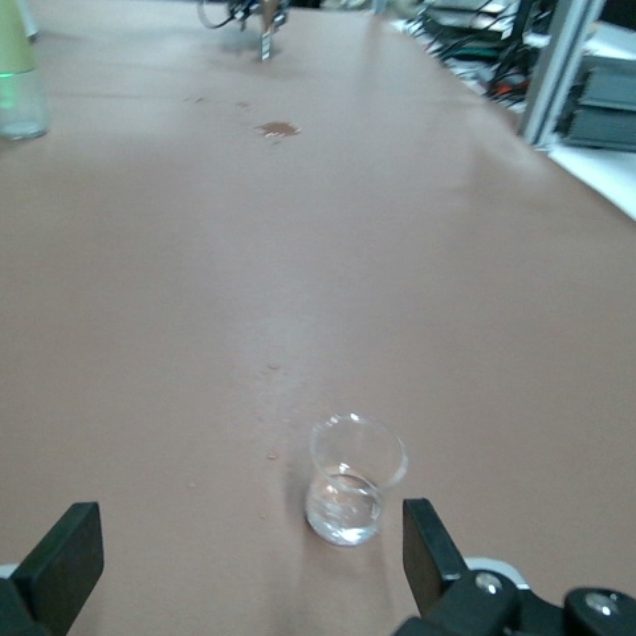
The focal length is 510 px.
Question: If the bottle @ (x=12, y=86) stays put, does the cup @ (x=359, y=460) need a nudge closer to the camera or farther from the camera to meet it?
(a) closer (b) farther
Answer: b

Question: With the bottle @ (x=12, y=86) as the fixed target, is the cup @ (x=359, y=460) moved down or up in the image?
(a) up (b) down
Answer: a

Question: Direction check: does moving the bottle @ (x=12, y=86) to the cup @ (x=359, y=460) mean going left or right in the image?
(a) left (b) right
Answer: b

Question: Does the cup @ (x=359, y=460) come in narrower than 4 centimeters?
(a) Yes (b) No
Answer: b

